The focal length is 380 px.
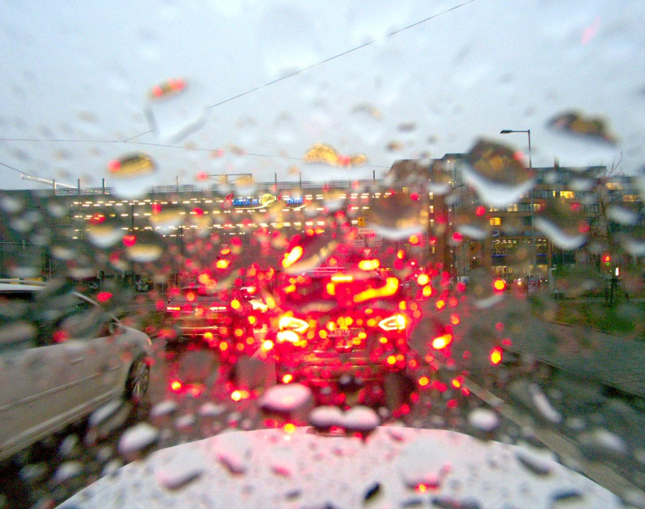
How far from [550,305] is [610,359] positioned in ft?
35.8

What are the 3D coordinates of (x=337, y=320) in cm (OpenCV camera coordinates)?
(20, 84, 479)

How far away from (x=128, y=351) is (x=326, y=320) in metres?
2.53

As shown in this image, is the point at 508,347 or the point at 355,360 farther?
the point at 508,347

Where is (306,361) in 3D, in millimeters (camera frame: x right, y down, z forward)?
(-196, 1293, 4579)

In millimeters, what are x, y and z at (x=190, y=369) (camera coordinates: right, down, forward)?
(-3341, 2916, 9596)

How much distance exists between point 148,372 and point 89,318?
1481 millimetres

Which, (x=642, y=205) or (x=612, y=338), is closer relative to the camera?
(x=612, y=338)

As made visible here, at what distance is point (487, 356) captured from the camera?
25.0 ft

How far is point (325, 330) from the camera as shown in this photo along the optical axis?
4795mm

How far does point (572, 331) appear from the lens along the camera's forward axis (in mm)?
9174

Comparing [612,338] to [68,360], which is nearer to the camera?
[68,360]

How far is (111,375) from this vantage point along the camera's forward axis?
436cm

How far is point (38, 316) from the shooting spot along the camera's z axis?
11.5ft

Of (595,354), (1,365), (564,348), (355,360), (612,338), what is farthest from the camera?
(612,338)

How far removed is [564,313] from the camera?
517 inches

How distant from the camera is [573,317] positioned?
11.9 meters

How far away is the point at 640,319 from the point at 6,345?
1408 centimetres

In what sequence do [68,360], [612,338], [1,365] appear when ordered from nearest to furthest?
[1,365] < [68,360] < [612,338]

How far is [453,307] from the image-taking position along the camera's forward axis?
18212 millimetres

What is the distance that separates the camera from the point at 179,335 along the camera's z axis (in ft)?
32.5

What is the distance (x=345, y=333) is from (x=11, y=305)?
11.0ft

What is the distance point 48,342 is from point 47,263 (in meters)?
44.4
